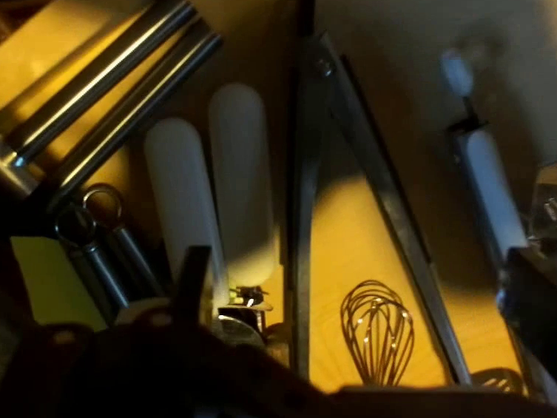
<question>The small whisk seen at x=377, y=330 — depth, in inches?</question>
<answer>12.9</answer>
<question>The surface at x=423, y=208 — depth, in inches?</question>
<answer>11.8</answer>
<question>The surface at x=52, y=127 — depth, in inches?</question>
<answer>10.1</answer>
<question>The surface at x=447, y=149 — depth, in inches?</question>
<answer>11.2</answer>
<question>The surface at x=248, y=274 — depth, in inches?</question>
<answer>11.6</answer>
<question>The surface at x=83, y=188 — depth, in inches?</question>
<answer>11.0</answer>
